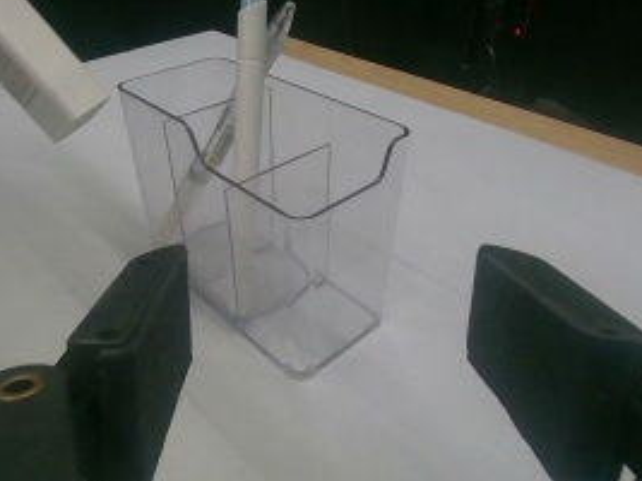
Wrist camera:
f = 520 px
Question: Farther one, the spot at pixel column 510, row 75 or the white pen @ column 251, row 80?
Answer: My answer is the spot at pixel column 510, row 75.

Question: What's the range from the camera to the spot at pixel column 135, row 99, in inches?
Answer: About 8.9 inches from the camera.

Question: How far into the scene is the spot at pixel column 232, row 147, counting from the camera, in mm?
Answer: It's about 255 millimeters away.

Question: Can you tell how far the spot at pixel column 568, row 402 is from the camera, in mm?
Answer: I'd say 73 millimeters.

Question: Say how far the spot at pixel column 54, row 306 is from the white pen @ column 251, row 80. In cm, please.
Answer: It's about 15.3 centimeters.

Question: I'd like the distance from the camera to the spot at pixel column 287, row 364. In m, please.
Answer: That's 0.231 meters.

